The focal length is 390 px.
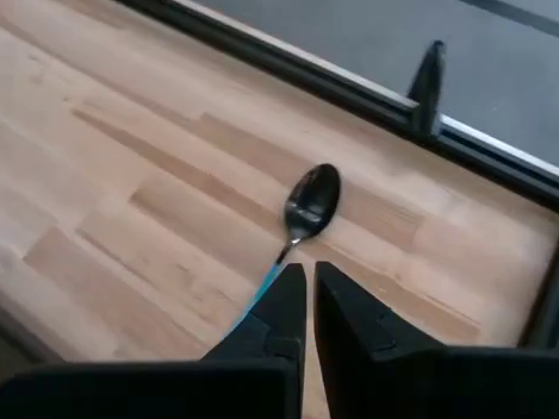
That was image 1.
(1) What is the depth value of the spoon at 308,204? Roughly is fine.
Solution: That's 32 centimetres.
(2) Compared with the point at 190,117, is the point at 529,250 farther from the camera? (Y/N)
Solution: N
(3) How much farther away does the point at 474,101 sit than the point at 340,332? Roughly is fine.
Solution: Looks like 102 centimetres.
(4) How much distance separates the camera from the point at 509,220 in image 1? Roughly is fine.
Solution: It's about 33 centimetres away.
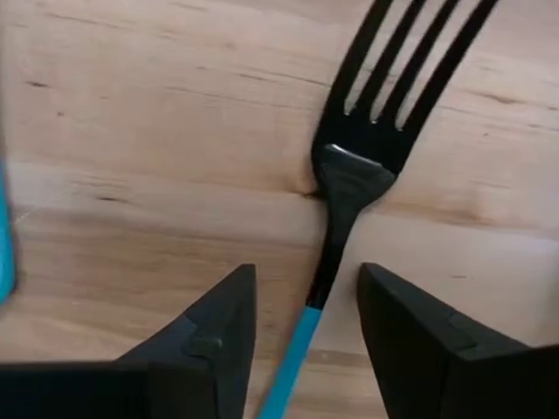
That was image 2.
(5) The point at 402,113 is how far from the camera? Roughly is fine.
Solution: Its depth is about 10 centimetres.
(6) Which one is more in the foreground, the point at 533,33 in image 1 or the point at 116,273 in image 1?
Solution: It's the point at 116,273 in image 1.
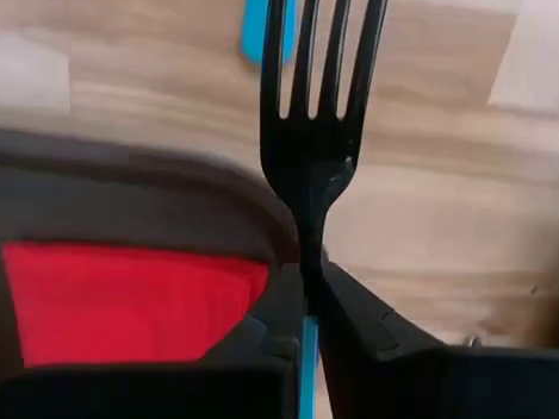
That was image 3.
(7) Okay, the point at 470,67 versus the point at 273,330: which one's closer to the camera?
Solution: The point at 273,330 is nearer the lens.
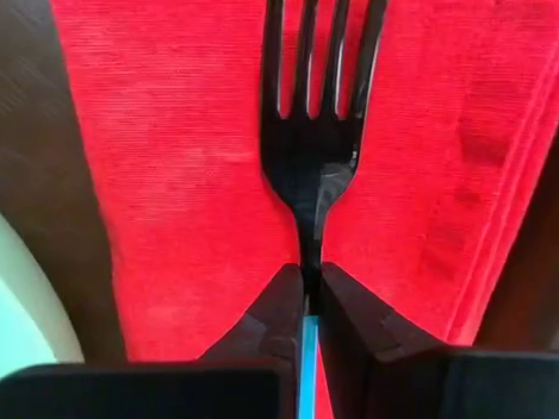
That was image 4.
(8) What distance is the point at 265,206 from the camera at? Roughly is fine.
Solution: It's about 11 centimetres away.
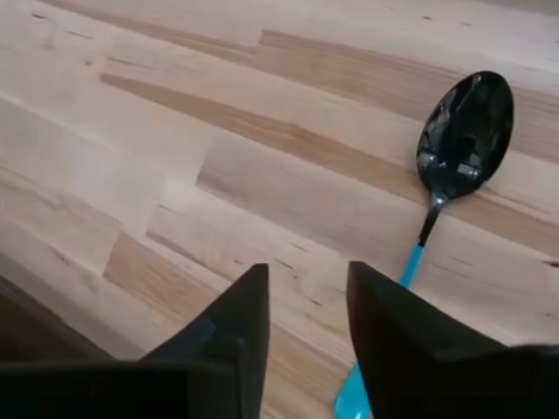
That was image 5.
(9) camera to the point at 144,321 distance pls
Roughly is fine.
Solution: Depth: 27 centimetres.
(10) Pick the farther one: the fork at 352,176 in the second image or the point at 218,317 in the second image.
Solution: The fork at 352,176 in the second image.
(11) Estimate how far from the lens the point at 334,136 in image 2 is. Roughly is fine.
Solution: Roughly 10 centimetres.
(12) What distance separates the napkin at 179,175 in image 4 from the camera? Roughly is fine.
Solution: Approximately 10 centimetres.
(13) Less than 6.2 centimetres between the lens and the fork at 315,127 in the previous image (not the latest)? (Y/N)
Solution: N
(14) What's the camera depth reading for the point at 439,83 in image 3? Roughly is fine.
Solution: The depth is 17 centimetres.
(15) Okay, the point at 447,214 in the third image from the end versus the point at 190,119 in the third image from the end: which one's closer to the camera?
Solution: The point at 190,119 in the third image from the end is nearer.
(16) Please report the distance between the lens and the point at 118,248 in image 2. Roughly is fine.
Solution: Looks like 11 centimetres.
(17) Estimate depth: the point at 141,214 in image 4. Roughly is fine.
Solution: Roughly 11 centimetres from the viewpoint.
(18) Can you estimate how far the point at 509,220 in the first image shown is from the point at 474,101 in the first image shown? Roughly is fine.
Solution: Estimated: 90 centimetres.
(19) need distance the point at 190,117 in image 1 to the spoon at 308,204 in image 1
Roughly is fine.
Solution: I get 15 centimetres.
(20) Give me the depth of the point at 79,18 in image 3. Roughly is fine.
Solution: Its depth is about 15 centimetres.
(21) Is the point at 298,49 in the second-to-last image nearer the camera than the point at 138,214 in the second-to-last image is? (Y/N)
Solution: Y
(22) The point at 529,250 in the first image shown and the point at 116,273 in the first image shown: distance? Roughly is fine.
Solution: The distance is about 35 centimetres.
